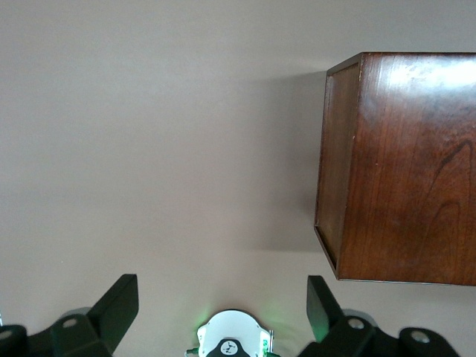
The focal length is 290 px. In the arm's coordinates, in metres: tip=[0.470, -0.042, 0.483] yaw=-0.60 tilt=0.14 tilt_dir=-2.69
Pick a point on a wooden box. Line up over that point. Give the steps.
Wooden box: at (396, 204)
Where the gripper would land: (251, 163)
Gap right in the image ≈ 0.222 m
Gap up in the image ≈ -0.034 m
Image right, in the arm's axes = (cos(yaw), sin(yaw)) = (cos(-0.60), sin(-0.60)) = (0.825, -0.565)
Image up, in the arm's axes = (-sin(yaw), cos(yaw)) = (0.565, 0.825)
Move = gap right * image right + gap up * image up = 0.222 * (0.825, -0.565) + (-0.034) * (0.565, 0.825) = (0.164, -0.153) m
Target = tip + move = (0.470, -0.042) + (0.164, -0.153) = (0.634, -0.195) m
Distance to move = sqrt(0.164^2 + (-0.153)^2) = 0.224 m
Already lined up (within 0.02 m)? 0.224 >= 0.02, so no
